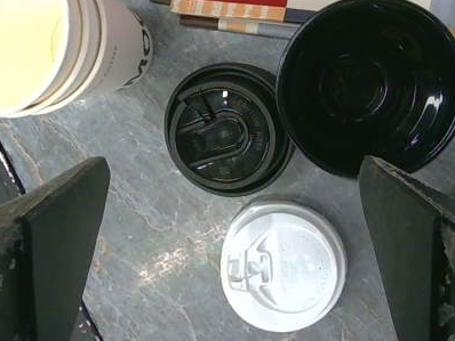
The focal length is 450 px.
fingertip proximity the white lid at pixel <282, 253> or the round black plastic lid at pixel <226, 139>:
the round black plastic lid
